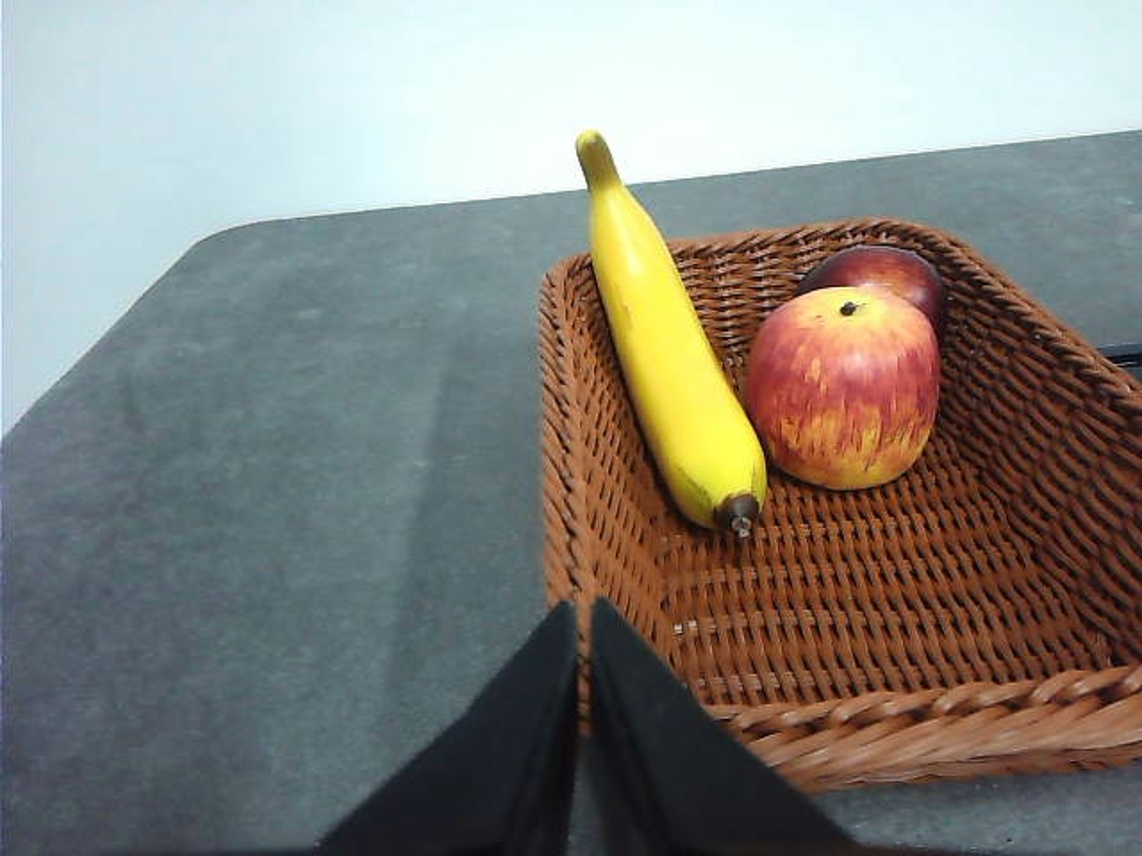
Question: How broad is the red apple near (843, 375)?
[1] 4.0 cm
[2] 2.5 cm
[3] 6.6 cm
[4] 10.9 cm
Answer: [3] 6.6 cm

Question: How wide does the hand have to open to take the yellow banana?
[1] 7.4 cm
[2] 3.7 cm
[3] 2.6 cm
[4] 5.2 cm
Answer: [2] 3.7 cm

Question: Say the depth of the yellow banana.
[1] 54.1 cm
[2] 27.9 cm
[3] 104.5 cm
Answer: [2] 27.9 cm

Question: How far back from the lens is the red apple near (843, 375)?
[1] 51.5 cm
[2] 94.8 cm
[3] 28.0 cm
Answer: [3] 28.0 cm

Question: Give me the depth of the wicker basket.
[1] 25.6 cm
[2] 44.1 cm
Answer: [1] 25.6 cm

